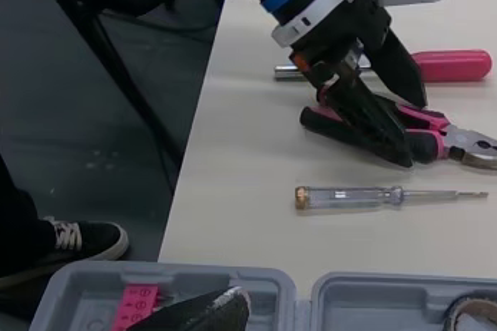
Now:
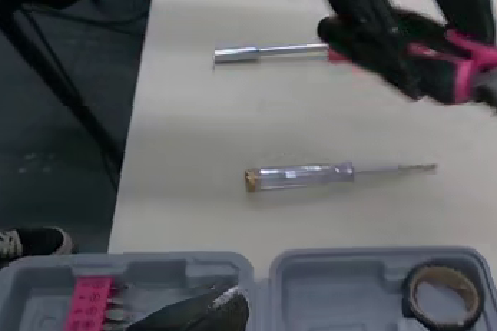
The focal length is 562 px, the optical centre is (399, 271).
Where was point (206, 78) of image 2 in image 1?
[266, 92]
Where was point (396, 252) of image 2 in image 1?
[439, 281]
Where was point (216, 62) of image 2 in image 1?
[277, 78]
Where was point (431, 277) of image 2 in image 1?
[473, 309]
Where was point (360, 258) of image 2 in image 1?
[402, 285]
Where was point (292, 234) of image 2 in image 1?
[337, 254]
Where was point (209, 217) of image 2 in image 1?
[258, 231]
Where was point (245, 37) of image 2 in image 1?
hidden
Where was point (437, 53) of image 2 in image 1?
moved
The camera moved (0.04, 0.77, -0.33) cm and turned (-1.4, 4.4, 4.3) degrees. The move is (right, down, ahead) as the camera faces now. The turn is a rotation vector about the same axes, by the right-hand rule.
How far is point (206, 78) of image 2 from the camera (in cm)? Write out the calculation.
In image 1: (266, 92)
Lens distortion: small
With the camera's turn undone = (266, 92) rotated by (1.4, -4.4, -4.3) degrees = (204, 85)
Shift in y = 85 - 78 = 7 px, too small to triangulate
Depth ≈ 40.4 cm
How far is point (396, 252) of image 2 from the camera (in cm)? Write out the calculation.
In image 1: (439, 281)
Lens distortion: small
With the camera's turn undone = (439, 281) rotated by (1.4, -4.4, -4.3) degrees = (396, 266)
Shift in y = 266 - 252 = 14 px
Pixels from centre = 266 - 271 = -5 px
Depth = (focal length * move down - pixels from centre * move ahead) / shift = (562 * 0.77 - (-5) * (-0.33)) / 14 = (432.74 - 1.65) / 14 = 431.09 / 14 = 30.8 cm
